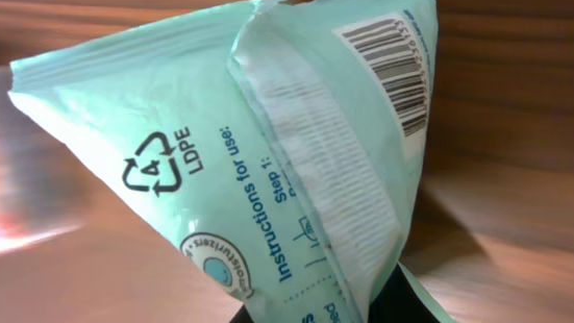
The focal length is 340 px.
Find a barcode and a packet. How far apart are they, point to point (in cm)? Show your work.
Barcode: at (381, 39), depth ≈ 7.7 cm
Packet: at (241, 110), depth ≈ 6.7 cm
Difference across the image ≈ 3.4 cm
Depth difference = 7.7 − 6.7 = 1.0 cm
Distance = √(difference across the image² + depth difference²) = √(3.4² + 1.0²) = 3.5 cm
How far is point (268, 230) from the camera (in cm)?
6.3
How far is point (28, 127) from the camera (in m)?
0.150
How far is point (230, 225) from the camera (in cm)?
6.3
